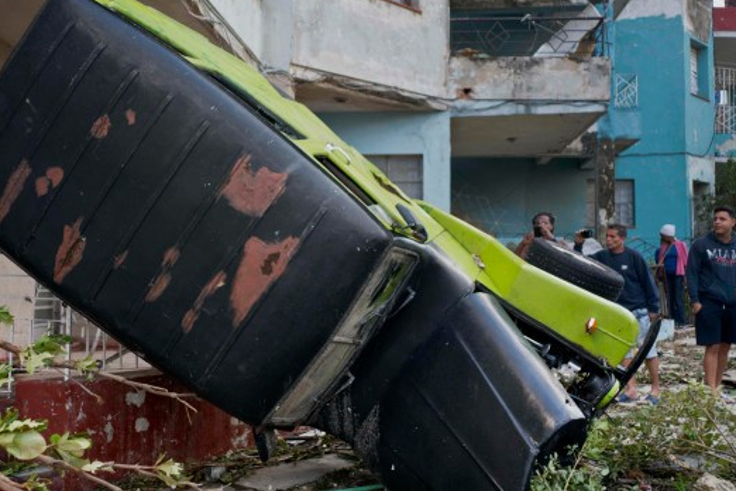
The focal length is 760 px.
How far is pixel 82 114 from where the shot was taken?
295 cm

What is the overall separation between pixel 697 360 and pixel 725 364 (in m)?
2.89

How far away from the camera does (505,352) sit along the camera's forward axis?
10.4 ft

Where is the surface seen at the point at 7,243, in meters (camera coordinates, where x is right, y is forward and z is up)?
(-1.45, 3.01, 0.01)

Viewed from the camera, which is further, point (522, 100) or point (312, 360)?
point (522, 100)

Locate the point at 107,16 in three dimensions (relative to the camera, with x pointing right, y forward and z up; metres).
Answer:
(-1.07, 3.06, 0.94)

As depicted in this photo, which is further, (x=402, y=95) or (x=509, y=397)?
(x=402, y=95)

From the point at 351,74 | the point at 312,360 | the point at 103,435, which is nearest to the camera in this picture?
the point at 312,360

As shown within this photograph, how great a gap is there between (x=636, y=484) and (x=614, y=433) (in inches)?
12.7

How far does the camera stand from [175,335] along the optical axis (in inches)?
112

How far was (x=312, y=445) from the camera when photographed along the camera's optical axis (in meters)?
5.07

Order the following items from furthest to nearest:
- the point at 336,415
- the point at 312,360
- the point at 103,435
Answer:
the point at 103,435 > the point at 336,415 > the point at 312,360

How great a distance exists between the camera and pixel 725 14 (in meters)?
20.9

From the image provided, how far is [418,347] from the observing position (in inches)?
127

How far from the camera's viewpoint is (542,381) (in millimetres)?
3164

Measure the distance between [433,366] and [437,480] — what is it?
18.5 inches

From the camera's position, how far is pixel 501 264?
13.2 feet

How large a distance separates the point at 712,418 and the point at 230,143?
319 cm

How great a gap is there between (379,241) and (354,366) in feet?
2.44

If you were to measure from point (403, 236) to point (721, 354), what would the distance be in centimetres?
455

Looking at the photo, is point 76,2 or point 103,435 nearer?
point 76,2

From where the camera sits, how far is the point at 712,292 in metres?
6.22

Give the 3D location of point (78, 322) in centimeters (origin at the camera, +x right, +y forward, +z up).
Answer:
(-182, 474, -48)
